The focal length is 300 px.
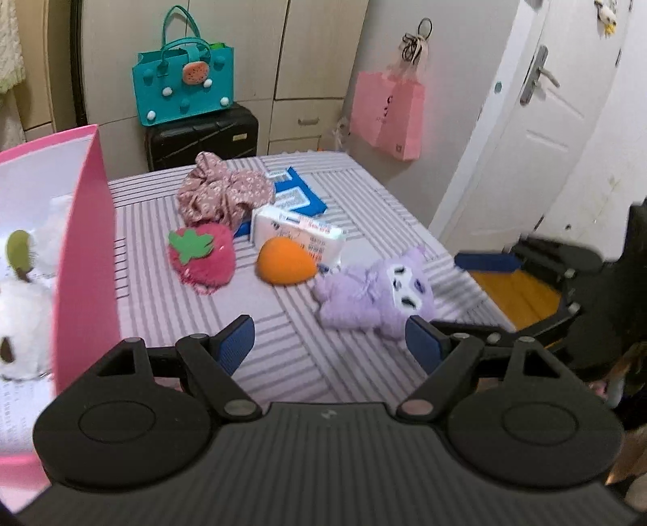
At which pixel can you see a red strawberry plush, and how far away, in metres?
[202, 257], 0.228 metres

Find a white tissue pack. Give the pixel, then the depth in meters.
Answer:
[299,235], 0.270 meters

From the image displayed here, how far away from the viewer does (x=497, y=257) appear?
0.216 metres

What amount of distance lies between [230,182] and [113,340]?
18.5cm

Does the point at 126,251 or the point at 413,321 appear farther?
the point at 126,251

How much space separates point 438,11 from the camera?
701 millimetres

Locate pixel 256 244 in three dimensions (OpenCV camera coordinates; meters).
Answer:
(-0.069, -0.005, 0.289)

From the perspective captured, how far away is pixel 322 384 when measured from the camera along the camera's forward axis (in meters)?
0.208

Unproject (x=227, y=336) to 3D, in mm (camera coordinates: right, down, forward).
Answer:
(-40, 35, 114)

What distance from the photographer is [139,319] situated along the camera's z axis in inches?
8.17

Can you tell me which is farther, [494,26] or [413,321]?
[494,26]

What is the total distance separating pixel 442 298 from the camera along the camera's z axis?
295 mm

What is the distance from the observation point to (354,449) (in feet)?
0.150

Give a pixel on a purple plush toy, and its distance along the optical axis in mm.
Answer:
[372, 295], 239 mm

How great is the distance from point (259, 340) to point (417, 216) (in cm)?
92.2

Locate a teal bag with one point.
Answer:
[184,85]

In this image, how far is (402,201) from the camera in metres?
1.087

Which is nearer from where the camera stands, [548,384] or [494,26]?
[548,384]

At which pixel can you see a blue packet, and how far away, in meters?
(297, 194), 0.340 meters

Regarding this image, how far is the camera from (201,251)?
22.8 centimetres

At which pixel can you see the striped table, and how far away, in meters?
[307, 356], 0.222 meters

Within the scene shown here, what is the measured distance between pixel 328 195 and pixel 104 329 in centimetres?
30.1

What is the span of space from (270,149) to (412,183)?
61.1 cm
